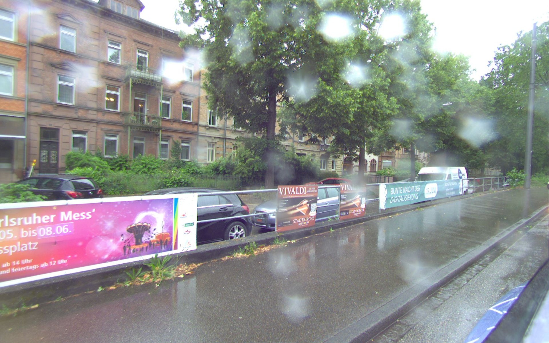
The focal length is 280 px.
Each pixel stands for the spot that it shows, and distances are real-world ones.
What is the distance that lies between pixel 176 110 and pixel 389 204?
2227 cm

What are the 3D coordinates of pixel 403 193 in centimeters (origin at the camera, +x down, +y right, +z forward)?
(76, 417, 890)

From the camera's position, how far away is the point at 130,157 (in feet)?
72.5

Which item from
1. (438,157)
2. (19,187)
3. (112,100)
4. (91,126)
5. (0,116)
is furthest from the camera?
(438,157)

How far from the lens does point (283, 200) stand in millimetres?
5373

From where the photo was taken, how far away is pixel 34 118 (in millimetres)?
19190

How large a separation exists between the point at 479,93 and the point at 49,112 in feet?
129

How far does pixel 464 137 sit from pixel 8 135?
37706 mm

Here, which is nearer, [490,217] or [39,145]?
[490,217]

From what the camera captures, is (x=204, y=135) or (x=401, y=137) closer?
(x=401, y=137)

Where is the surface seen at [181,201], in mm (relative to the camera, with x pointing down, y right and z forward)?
(453, -1263, 4029)

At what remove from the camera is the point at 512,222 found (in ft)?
24.4

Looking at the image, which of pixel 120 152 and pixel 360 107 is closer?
pixel 360 107

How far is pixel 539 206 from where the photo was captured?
10645 mm

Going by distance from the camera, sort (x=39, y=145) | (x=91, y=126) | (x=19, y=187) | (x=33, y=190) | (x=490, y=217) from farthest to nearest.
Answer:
1. (x=91, y=126)
2. (x=39, y=145)
3. (x=33, y=190)
4. (x=19, y=187)
5. (x=490, y=217)

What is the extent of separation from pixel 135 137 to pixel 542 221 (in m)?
25.6

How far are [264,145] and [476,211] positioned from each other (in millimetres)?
9387

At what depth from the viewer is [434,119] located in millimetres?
27374

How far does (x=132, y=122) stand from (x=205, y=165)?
311 inches

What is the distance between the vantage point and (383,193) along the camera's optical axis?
7980mm

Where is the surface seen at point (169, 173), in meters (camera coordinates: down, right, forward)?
(0.31, -6.86, 19.20)

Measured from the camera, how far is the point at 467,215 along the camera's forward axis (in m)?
8.25

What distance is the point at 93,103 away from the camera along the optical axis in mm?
21472
